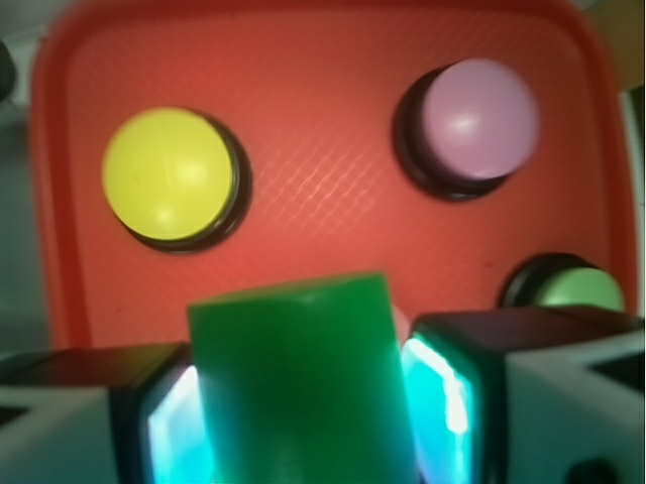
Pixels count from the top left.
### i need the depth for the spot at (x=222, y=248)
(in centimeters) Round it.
21 centimeters

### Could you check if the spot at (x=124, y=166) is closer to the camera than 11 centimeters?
No

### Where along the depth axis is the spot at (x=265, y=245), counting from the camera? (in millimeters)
214 millimeters

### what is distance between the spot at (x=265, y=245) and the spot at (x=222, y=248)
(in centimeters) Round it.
3 centimeters

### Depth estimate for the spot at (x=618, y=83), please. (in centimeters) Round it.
22 centimeters

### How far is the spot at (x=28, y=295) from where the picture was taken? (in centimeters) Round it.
21 centimeters

